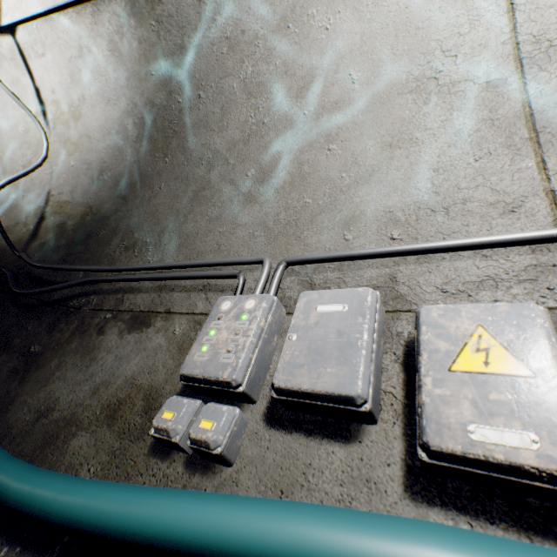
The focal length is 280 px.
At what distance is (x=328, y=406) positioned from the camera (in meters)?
0.75

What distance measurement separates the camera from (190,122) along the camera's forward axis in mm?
2064

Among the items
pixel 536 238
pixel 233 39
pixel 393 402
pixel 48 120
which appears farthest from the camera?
pixel 48 120

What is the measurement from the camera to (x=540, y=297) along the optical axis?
0.80 m

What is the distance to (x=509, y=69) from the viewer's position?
1.14 m

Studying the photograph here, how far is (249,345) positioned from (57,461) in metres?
0.91

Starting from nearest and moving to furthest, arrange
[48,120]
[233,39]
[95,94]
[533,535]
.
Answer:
[533,535]
[233,39]
[95,94]
[48,120]

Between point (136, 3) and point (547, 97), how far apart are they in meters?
2.66

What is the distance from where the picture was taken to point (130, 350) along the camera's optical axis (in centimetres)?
145

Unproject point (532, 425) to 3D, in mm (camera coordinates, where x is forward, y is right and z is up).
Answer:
(525, 479, -277)

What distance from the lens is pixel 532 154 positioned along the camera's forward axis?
1.02 meters

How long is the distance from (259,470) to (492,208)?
1174mm

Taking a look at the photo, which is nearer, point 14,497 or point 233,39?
point 14,497

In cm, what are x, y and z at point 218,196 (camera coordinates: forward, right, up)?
(183, -39, 54)

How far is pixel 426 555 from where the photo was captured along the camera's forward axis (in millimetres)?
454

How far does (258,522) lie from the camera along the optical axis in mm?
576

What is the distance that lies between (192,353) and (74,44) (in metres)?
3.02

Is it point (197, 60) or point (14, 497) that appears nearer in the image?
point (14, 497)

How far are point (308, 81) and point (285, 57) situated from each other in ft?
0.78

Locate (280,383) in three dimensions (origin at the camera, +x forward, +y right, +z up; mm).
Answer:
(812, 6, -306)

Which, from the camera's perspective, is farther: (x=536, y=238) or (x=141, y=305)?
(x=141, y=305)

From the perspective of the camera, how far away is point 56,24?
7.79 feet

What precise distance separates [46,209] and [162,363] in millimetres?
2373
